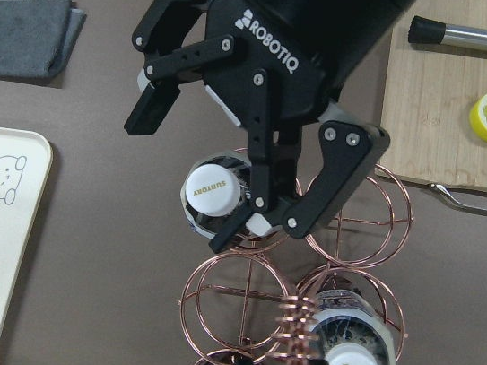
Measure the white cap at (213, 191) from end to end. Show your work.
Real size: about 3.0 cm
Edges: (213, 164), (213, 216)
Size in pixels = 216 - 164 = 52 px
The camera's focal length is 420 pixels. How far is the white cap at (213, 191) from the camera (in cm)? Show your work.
Distance = focal length * real size / size in pixels = 420 * 3.0 / 52 = 24.2 cm
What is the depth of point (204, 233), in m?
0.257
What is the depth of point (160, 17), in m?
0.225
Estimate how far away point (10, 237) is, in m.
0.474
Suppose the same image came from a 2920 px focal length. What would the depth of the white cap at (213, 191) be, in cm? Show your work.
Distance = focal length * real size / size in pixels = 2920 * 3.0 / 52 = 168.5 cm
